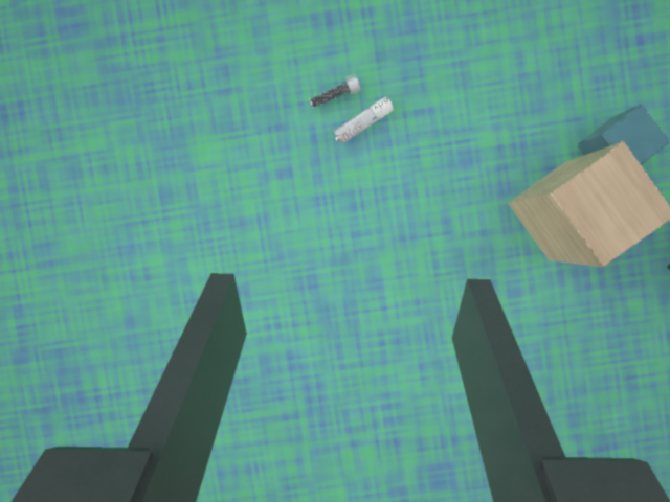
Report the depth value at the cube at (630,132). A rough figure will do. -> approx. 236 mm
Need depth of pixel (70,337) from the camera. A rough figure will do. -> approx. 299 mm
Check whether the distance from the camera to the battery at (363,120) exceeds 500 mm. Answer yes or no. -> no
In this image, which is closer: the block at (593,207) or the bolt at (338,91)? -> the block
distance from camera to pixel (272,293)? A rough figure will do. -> approx. 287 mm
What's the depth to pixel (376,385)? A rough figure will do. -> approx. 284 mm
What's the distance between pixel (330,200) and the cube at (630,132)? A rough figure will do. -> approx. 201 mm
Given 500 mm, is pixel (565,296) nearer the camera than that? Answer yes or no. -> yes
